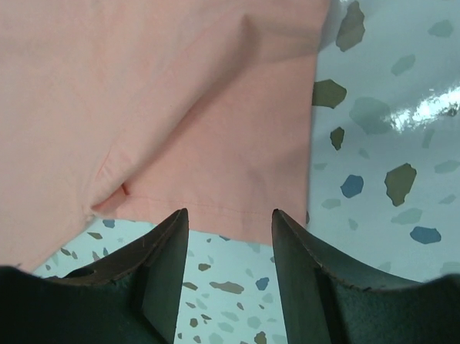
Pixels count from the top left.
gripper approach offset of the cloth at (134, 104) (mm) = 98
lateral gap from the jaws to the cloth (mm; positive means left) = +69
